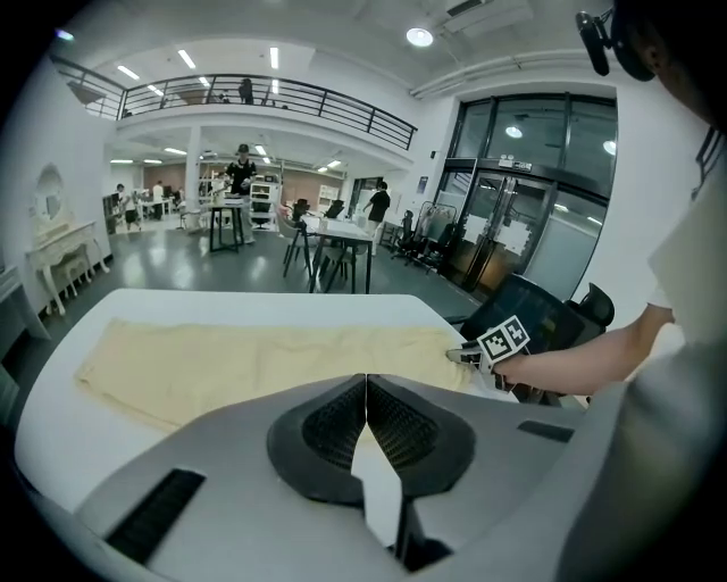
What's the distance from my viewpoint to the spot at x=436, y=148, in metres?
Close to 3.359 metres.
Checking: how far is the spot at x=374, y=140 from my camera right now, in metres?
I'd estimate 3.519 metres.
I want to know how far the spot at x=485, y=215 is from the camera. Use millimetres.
Roughly 2861 millimetres from the viewpoint.
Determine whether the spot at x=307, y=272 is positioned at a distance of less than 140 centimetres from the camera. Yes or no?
no
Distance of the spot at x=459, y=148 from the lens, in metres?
About 3.235 metres.
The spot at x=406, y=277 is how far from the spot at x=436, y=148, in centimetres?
My estimate is 343.7 centimetres.
